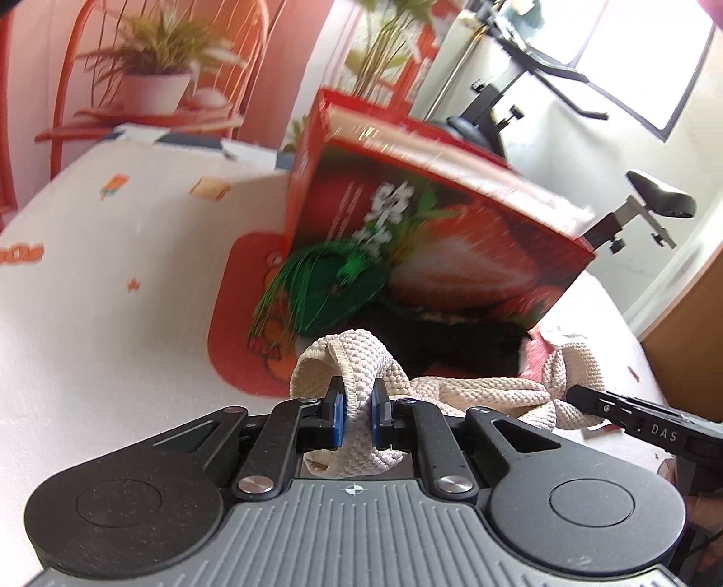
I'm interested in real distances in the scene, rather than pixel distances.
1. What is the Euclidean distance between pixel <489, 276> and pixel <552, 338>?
around 165 mm
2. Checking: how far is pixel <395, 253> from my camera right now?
around 273 mm
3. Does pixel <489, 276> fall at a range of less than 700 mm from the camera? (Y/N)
Y
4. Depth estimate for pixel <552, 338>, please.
around 379 mm
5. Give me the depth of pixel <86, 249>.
around 221 mm
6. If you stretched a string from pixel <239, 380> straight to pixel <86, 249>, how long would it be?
around 185 mm
